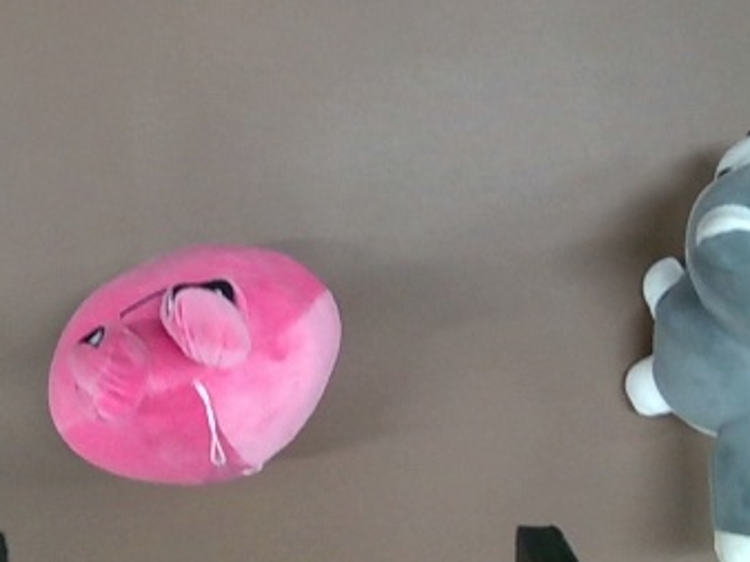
The real-world width of the pink toy at <194, 363> is close to 16.8 cm.
